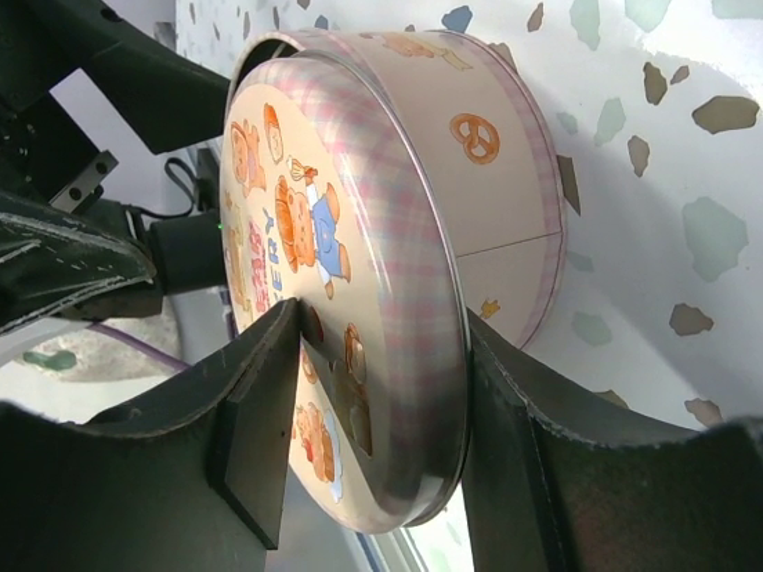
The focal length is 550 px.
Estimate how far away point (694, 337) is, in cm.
13.6
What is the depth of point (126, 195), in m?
0.727
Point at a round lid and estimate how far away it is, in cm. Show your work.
Location: (332, 227)
Edge pixels: (280, 59), (408, 522)
Span in the image = √((408 − 280)² + (522 − 59)²) = 480 px
Physical span ≈ 11.5 cm
Depth = focal length × physical span ÷ span in the image = 550 × 11.5 ÷ 480 = 13.2 cm
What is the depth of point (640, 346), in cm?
15.0
